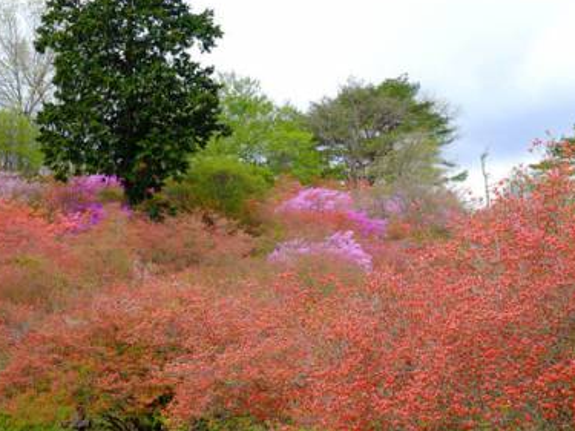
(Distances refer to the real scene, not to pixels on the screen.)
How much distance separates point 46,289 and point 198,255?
18.3 feet

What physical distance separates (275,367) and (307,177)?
31.2 metres

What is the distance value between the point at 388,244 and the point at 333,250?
12.0 ft

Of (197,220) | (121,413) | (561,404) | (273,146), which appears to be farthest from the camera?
(273,146)

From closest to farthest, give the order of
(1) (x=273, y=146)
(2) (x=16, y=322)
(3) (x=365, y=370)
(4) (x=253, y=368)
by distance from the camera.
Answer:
(3) (x=365, y=370) < (4) (x=253, y=368) < (2) (x=16, y=322) < (1) (x=273, y=146)

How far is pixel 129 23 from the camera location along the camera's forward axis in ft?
99.5

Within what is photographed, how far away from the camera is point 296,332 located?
38.2ft

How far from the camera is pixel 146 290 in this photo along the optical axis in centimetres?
1563

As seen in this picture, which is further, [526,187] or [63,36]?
[63,36]

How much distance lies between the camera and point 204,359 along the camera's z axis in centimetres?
1317

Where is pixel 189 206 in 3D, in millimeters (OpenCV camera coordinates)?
(-3067, -290, 29944)

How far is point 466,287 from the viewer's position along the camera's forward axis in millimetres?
8288

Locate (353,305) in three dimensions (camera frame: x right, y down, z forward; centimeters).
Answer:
(72, 98, 1024)

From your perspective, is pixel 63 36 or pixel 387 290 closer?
pixel 387 290

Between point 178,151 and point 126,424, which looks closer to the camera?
point 126,424

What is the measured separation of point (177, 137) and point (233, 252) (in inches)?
204

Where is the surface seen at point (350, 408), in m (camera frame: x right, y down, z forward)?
(0.56, 1.73, 8.49)

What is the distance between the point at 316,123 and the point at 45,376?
3670 cm

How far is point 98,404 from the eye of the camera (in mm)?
14548

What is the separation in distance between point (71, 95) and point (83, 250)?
831 cm

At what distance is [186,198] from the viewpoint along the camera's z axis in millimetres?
30263

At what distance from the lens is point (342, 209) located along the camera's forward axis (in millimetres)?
33131

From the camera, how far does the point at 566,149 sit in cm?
971
